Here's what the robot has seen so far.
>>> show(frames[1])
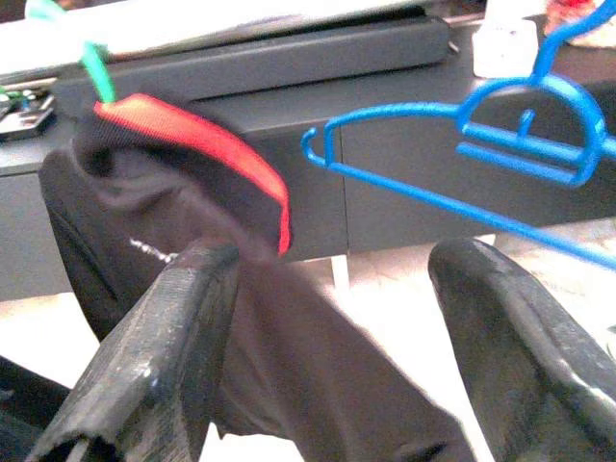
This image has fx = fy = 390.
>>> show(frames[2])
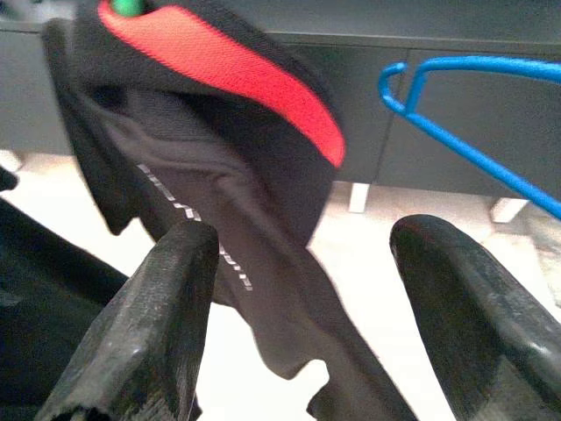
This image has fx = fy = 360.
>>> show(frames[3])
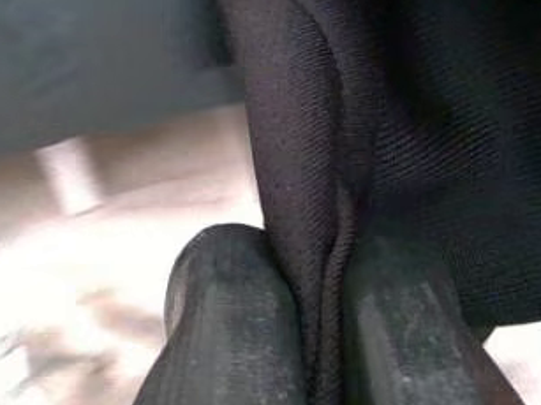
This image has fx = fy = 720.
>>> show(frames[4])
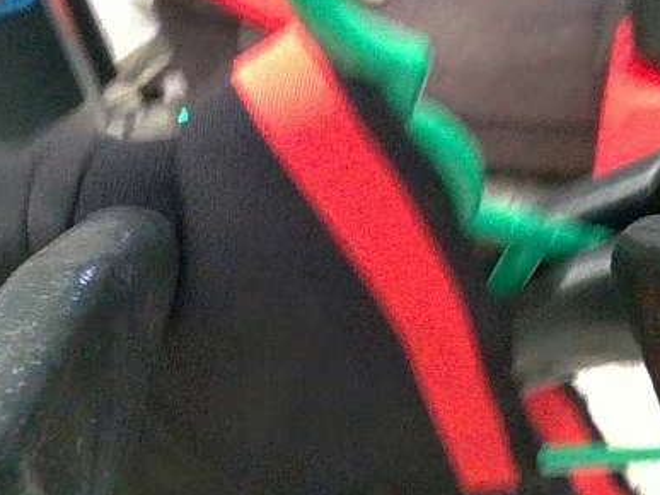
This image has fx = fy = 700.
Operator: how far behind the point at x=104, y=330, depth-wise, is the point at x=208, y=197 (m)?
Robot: 0.036
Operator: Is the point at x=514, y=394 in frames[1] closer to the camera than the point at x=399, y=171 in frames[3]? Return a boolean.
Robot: true
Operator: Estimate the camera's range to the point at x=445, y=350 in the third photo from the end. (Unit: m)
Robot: 0.074
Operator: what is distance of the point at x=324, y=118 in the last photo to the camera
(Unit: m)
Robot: 0.102
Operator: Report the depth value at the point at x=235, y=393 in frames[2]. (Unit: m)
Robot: 0.714
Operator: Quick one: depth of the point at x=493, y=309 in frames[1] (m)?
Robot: 0.071
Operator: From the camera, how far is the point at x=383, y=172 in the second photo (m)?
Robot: 0.664
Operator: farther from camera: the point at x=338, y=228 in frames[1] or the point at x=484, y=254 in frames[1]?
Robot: point at x=338, y=228 in frames[1]
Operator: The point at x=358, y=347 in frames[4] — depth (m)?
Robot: 0.112
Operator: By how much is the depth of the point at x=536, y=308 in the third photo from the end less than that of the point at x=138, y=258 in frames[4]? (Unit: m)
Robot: 0.026
